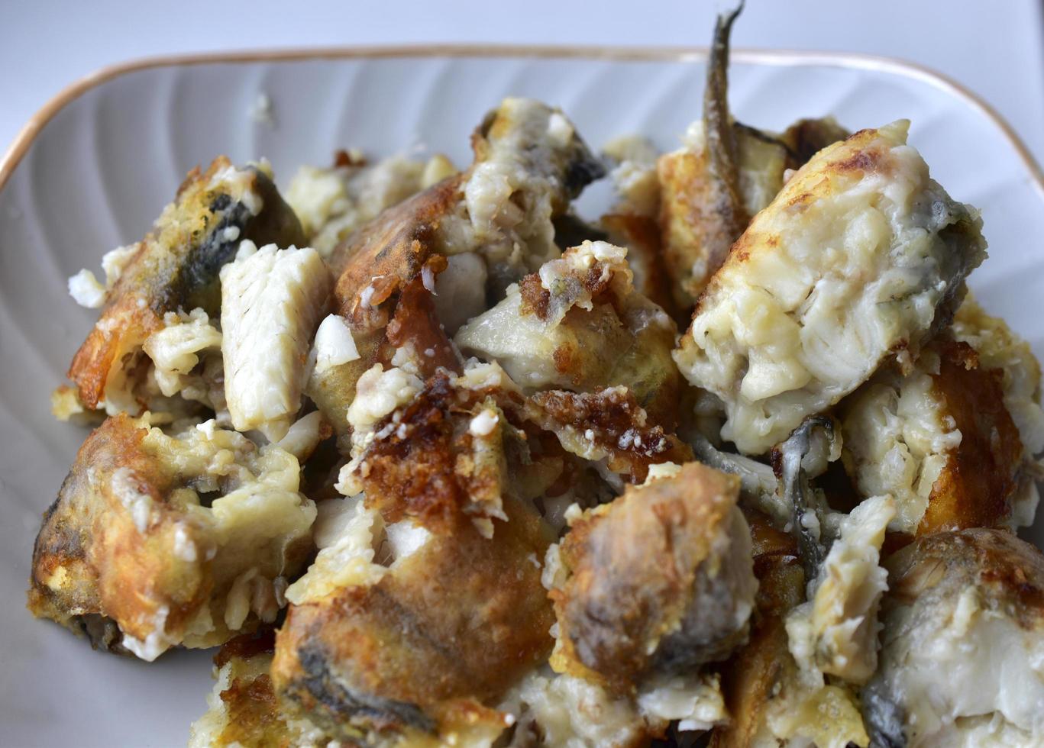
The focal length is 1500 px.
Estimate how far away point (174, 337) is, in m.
0.320
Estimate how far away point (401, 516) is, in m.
0.287
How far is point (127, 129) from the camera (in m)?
0.411
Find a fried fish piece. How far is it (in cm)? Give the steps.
Pixel: (423, 568)
Opposite edges: (376, 743), (473, 367)
Apparent size = sqrt((473 - 376)^2 + (743 - 367)^2) = 388 px
Physical size ≈ 7.3 cm
Distance from the camera = focal length * physical size / apparent size = 1500 * 7.3 / 388 = 28.2 cm
